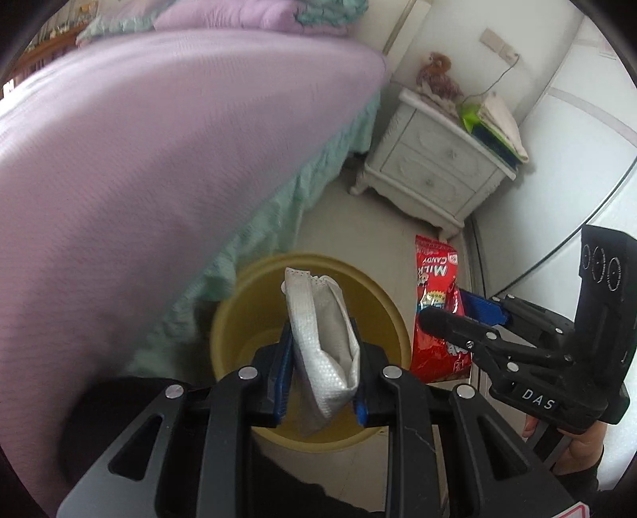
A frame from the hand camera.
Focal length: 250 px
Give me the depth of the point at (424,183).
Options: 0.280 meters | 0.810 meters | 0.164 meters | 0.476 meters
0.810 meters
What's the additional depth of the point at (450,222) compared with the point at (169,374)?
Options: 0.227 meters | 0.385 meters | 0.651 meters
0.651 meters
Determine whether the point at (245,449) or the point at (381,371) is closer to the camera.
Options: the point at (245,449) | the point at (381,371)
the point at (245,449)
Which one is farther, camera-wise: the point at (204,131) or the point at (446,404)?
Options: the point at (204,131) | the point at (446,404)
the point at (204,131)
